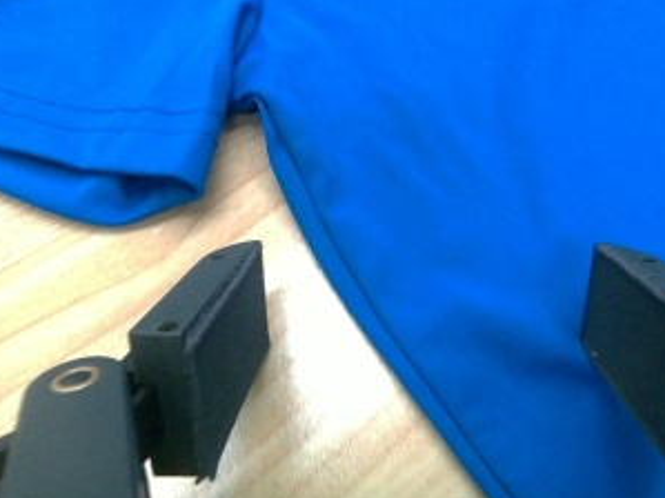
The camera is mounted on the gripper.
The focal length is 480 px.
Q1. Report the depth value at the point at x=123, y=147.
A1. 12.4 cm

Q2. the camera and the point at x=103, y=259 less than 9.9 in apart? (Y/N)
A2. Y

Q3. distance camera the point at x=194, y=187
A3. 12.0 cm

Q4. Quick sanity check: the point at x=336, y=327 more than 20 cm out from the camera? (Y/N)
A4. N

